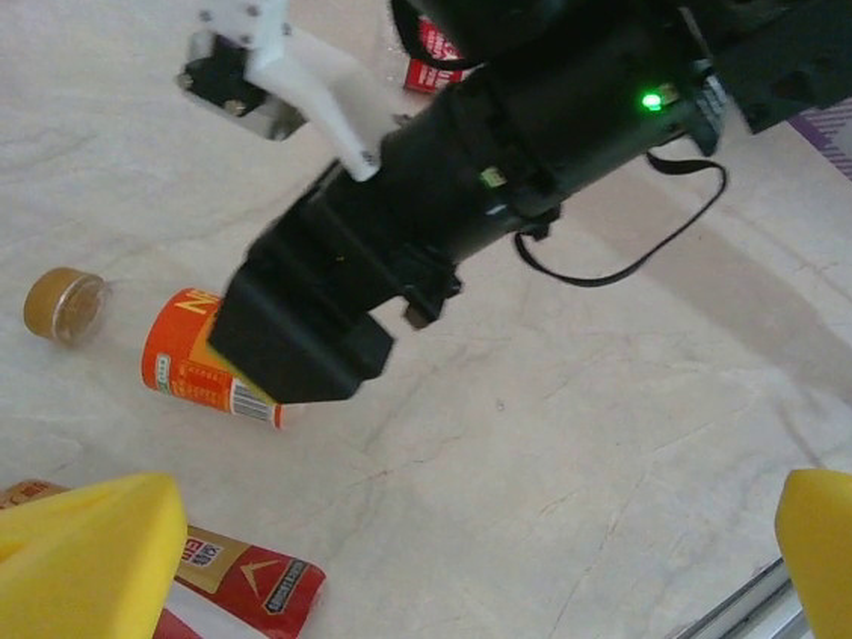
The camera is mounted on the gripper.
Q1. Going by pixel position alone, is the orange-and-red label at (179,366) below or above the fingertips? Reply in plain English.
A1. In the photo, the orange-and-red label at (179,366) is above the fingertips.

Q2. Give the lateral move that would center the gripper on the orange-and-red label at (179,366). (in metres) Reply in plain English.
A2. Lining my fingers up with the orange-and-red label at (179,366) takes a sideways move of 0.15 m to the left.

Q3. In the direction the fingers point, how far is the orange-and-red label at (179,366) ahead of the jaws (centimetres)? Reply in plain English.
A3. The axial distance from the jaws to the orange-and-red label at (179,366) is 18 cm.

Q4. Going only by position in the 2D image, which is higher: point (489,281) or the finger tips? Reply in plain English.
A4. In the 2D image, point (489,281) appears higher than the finger tips.

